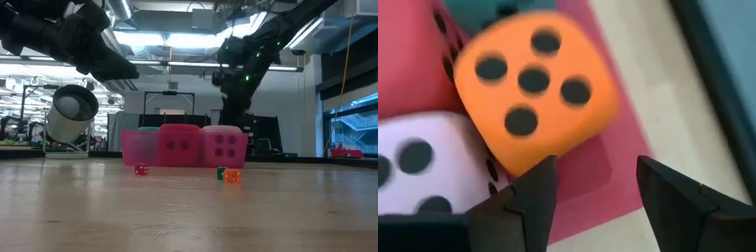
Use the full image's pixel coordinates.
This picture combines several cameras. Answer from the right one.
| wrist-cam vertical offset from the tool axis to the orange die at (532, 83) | up: 3.3 centimetres |
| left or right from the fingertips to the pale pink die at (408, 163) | left |
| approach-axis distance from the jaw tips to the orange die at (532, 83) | 2.7 centimetres |
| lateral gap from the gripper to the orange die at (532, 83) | left: 3.5 centimetres |
